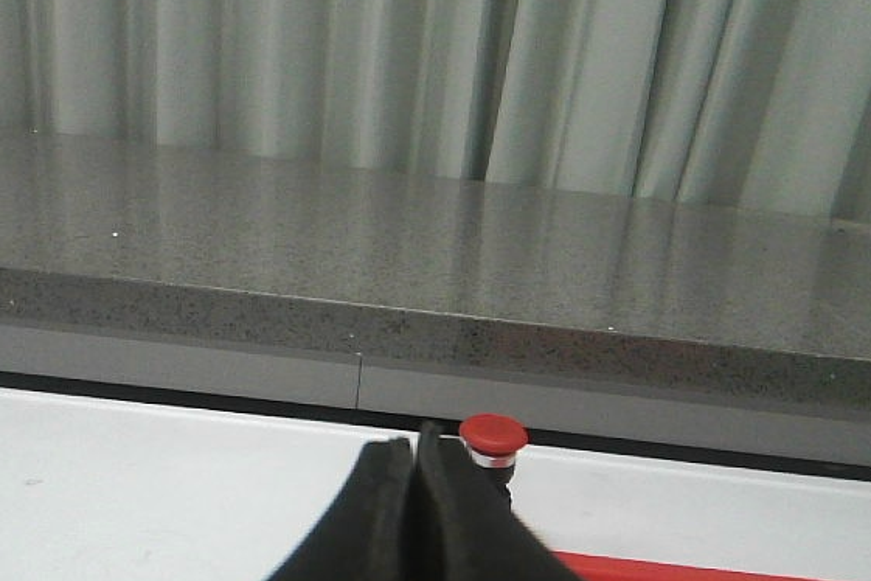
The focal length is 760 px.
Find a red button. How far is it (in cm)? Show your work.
Position in the image: (491, 434)
Edge pixels: (460, 434), (527, 434)
Apparent size = 527 - 460 = 67 px
Real size ≈ 3.7 cm
Depth = focal length × real size / apparent size = 760 × 3.7 / 67 = 42.0 cm
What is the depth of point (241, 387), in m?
0.579
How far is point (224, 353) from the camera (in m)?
0.567
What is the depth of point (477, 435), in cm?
41.9
